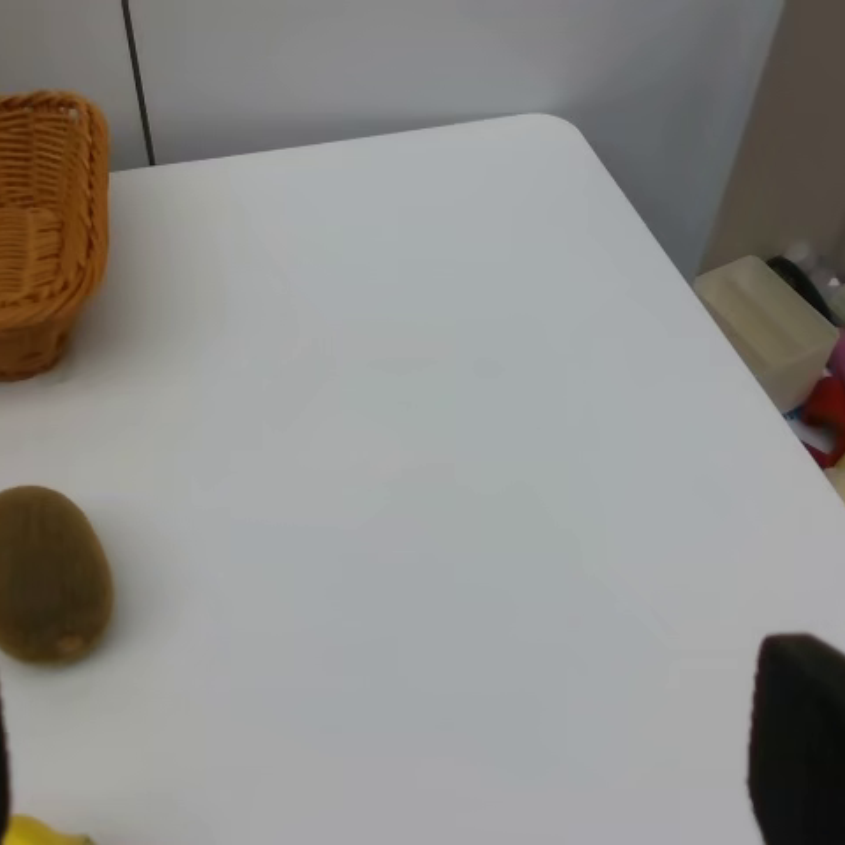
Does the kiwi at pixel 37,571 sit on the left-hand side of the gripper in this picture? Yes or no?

Yes.

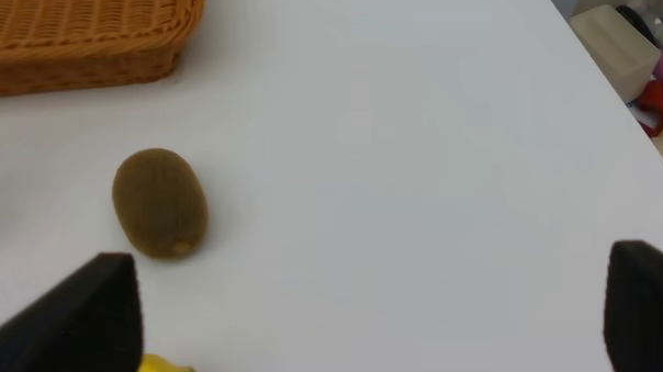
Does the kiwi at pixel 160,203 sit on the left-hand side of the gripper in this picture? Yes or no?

Yes.

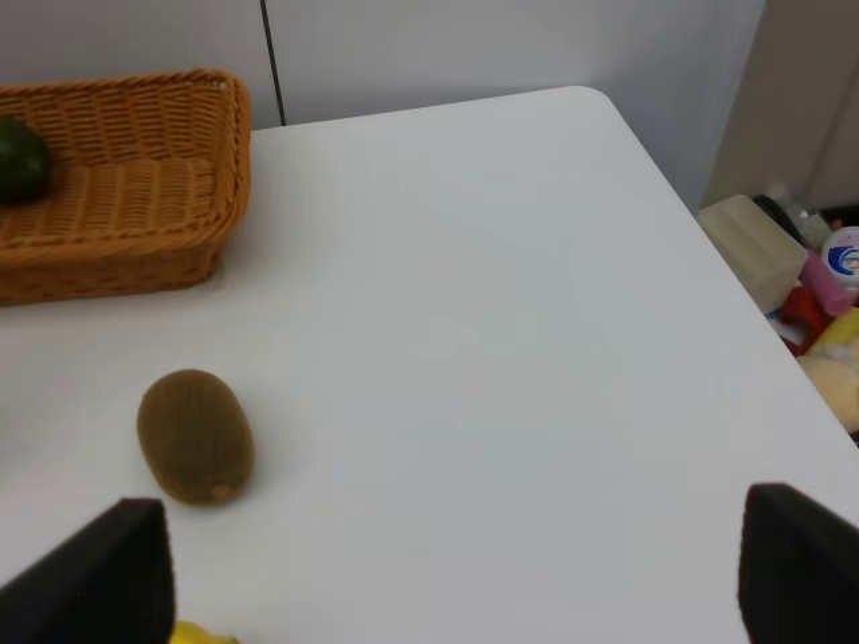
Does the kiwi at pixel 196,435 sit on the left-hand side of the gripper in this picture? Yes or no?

Yes.

